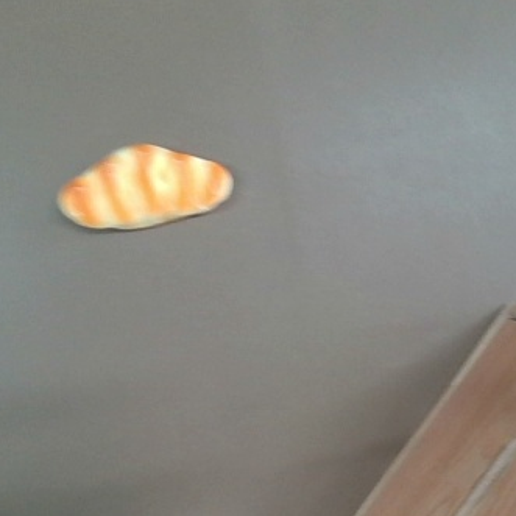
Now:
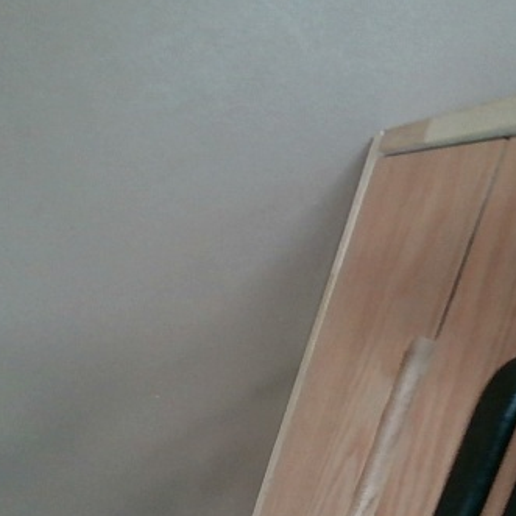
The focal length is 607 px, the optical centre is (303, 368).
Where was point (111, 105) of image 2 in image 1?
[350, 237]
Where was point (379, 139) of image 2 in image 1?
[511, 306]
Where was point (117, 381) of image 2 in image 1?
[287, 409]
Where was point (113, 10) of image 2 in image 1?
[372, 184]
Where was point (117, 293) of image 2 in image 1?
[309, 352]
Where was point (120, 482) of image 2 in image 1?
[261, 480]
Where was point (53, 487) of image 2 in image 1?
[217, 468]
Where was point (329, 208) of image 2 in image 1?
[463, 340]
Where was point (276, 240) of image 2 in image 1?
[422, 350]
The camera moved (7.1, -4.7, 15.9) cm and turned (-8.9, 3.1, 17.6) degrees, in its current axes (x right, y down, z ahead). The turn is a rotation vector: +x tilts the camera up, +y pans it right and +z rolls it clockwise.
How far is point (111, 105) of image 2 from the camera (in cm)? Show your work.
Match in image 1: (350, 237)
Lens distortion: small
With the camera's turn undone = (350, 237) rotated by (8.9, -3.1, -17.6) degrees = (260, 132)
Shift in x = 260 - 111 = 149 px
Pixels from centre = 260 - 303 = -43 px
Depth = (focal length * move right - pixels from centre * move ahead) / shift = (607 * 7.1 - (-43) * 15.9) / 149 = (4309.7 - (-683.7)) / 149 = 4993.4 / 149 = 33.5 cm
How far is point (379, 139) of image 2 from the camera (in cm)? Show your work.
Match in image 1: (511, 306)
Lens distortion: small
With the camera's turn undone = (511, 306) rotated by (8.9, -3.1, -17.6) degrees = (439, 155)
Shift in x = 439 - 379 = 60 px
Pixels from centre = 439 - 303 = 136 px
Depth = (focal length * move right - pixels from centre * move ahead) / shift = (607 * 7.1 - 136 * 15.9) / 60 = (4309.7 - 2162.4) / 60 = 2147.3 / 60 = 35.8 cm
